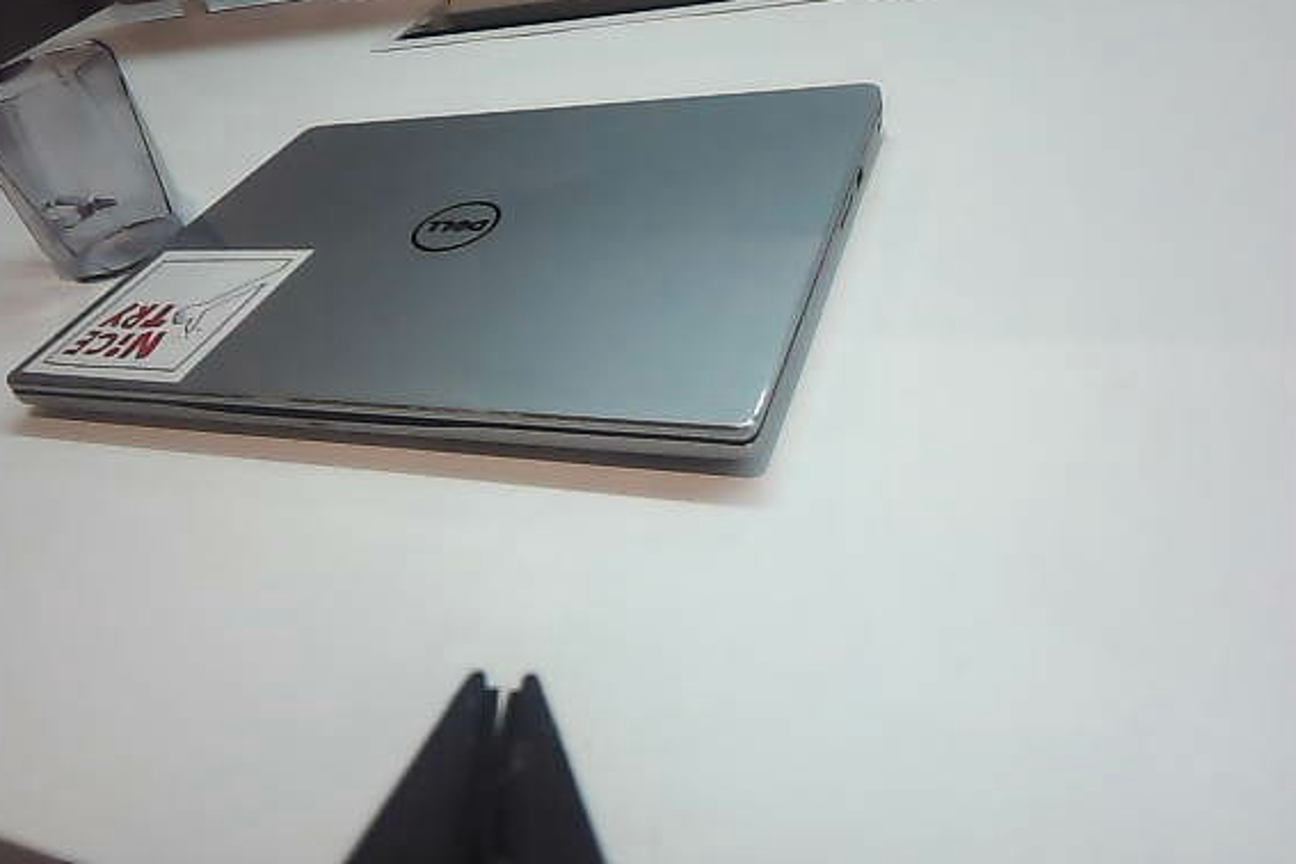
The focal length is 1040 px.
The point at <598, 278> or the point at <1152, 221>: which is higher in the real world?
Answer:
the point at <598, 278>
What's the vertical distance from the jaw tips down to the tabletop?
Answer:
13.3 cm
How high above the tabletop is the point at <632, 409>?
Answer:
1.9 cm
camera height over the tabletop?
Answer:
21.2 cm
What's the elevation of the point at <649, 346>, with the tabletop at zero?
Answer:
2.0 cm
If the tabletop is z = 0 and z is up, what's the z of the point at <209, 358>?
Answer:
2.0 cm
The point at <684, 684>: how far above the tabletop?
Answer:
0.0 cm
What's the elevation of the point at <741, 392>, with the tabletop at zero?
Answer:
1.9 cm
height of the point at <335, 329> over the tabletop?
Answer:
2.0 cm
